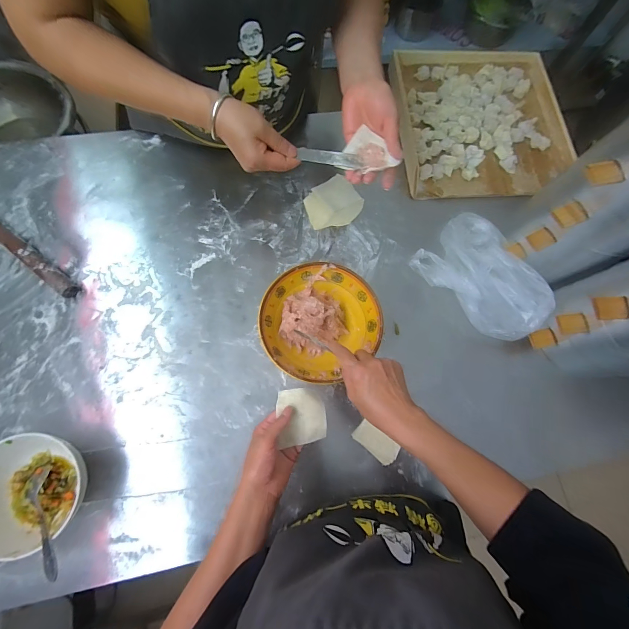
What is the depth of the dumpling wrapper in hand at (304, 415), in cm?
45.5
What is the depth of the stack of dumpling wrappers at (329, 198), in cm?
64.8
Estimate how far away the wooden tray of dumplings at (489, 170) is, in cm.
71.9
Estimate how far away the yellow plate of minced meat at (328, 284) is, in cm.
55.4
